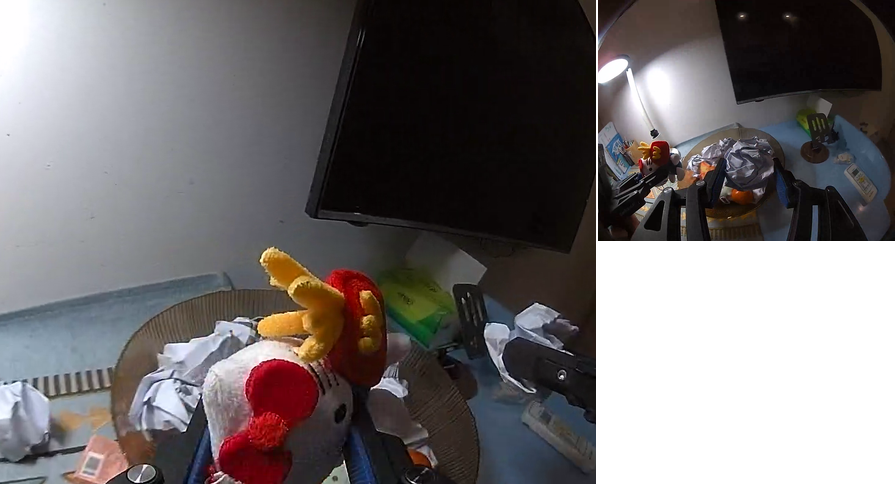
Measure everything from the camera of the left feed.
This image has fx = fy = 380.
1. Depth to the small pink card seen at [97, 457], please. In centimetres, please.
19.5
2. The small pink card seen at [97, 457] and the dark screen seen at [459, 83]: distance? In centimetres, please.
48.0
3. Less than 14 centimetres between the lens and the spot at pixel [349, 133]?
Nope
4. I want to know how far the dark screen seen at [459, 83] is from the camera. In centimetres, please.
36.4
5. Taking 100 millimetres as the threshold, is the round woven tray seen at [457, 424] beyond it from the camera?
Yep
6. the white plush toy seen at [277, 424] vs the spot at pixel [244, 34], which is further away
spot at pixel [244, 34]
